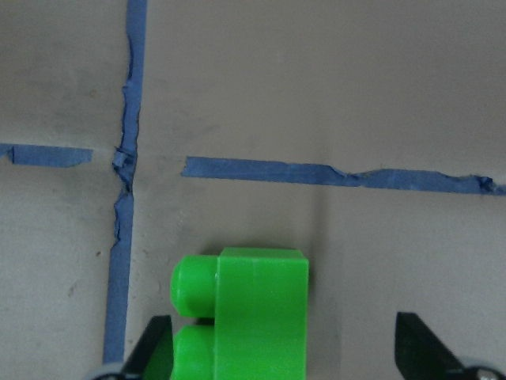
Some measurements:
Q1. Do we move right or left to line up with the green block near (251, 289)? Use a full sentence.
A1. To reach the green block near (251, 289), the hand has to go left.

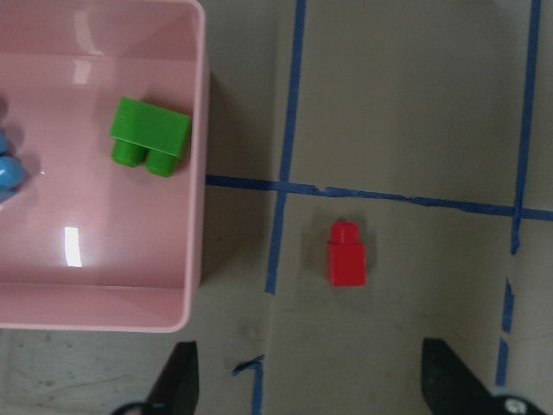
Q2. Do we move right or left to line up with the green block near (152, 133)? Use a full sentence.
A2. To reach the green block near (152, 133), the hand has to go left.

